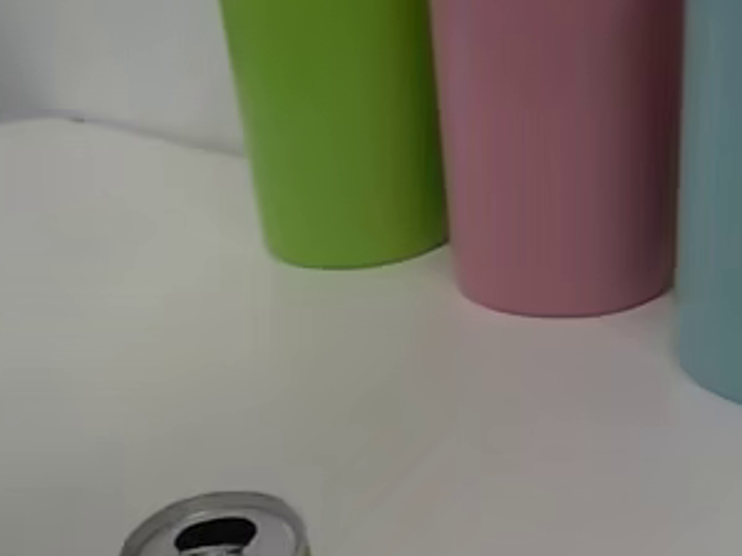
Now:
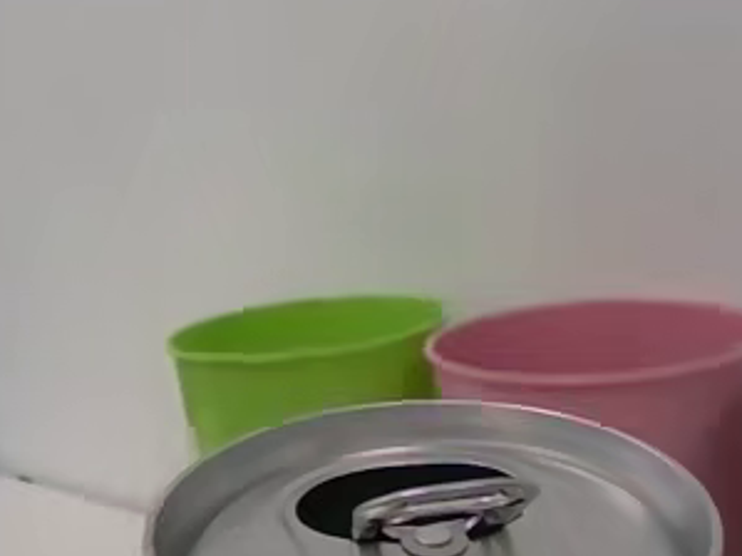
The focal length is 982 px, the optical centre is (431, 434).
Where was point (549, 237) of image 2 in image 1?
out of view
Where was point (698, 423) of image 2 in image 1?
out of view
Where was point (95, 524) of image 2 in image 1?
[141, 151]
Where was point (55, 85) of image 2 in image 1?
out of view
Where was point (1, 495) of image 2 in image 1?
[55, 131]
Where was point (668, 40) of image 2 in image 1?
out of view
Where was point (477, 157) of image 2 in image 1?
out of view
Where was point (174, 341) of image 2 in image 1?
out of view
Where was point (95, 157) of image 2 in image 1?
out of view
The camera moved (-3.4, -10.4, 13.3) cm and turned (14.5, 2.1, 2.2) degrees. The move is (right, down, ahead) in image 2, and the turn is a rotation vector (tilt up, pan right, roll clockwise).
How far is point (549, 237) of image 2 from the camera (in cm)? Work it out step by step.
Same point in image 1: out of view, so can't triangulate
Depth by eye ~ 56.8 cm
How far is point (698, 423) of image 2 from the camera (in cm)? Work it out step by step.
Same point in image 1: out of view, so can't triangulate
Depth by eye ~ 41.2 cm
